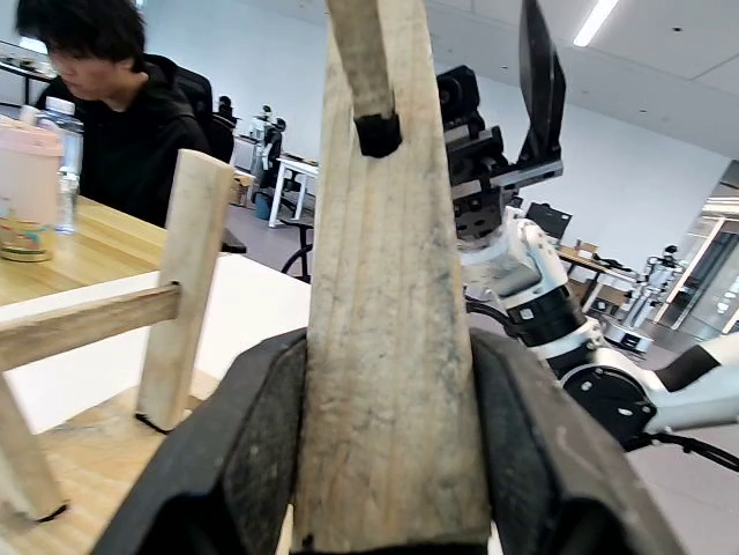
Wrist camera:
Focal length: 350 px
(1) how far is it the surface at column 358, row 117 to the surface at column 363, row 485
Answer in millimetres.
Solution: Estimated: 87 millimetres.
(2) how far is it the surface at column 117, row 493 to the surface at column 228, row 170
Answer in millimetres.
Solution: Estimated: 222 millimetres.
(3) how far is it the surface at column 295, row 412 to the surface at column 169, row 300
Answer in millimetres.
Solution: Estimated: 205 millimetres.
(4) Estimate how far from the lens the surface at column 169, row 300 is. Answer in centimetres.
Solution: Looks like 23.8 centimetres.
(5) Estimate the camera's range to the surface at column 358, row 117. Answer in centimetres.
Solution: Approximately 8.9 centimetres.
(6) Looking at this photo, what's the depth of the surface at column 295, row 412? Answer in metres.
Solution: 0.078 metres or so.
